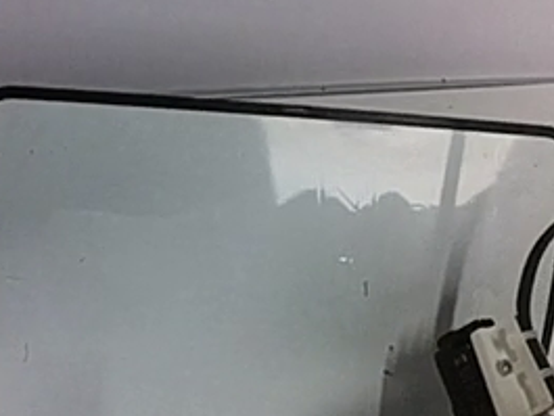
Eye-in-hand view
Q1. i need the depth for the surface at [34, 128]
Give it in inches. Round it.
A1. 12

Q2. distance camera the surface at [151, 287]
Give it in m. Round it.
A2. 0.33

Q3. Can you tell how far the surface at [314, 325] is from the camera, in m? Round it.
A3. 0.35

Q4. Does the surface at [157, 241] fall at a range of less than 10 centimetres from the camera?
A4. no

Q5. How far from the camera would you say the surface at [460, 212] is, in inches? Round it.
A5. 14

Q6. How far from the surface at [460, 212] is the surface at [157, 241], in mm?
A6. 147

